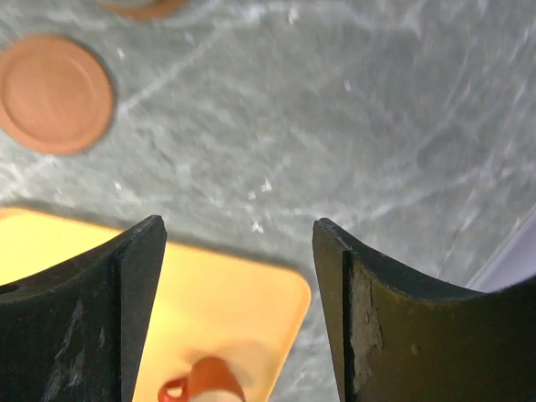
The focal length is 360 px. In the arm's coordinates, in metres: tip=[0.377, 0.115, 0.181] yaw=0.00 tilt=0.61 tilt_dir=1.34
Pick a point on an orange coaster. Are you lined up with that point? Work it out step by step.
Orange coaster: at (50, 92)
Going straight down, the gripper lands at: (217, 142)
Gap right in the image ≈ -0.127 m
Gap up in the image ≈ 0.044 m
Image right, in the arm's axes = (cos(yaw), sin(yaw)) = (cos(0.00), sin(0.00)) = (1.000, 0.000)
Image up, in the arm's axes = (-sin(yaw), cos(yaw)) = (0.000, 1.000)
Move = gap right × image right + gap up × image up = -0.127 × (1.000, 0.000) + 0.044 × (0.000, 1.000) = (-0.127, 0.044) m
Goal = tip + move = (0.377, 0.115) + (-0.127, 0.044) = (0.250, 0.159) m
Length of the move = √((-0.127)² + 0.044²) = 0.134 m
Lined up (within 0.02 m)? 0.134 ≥ 0.02, so no
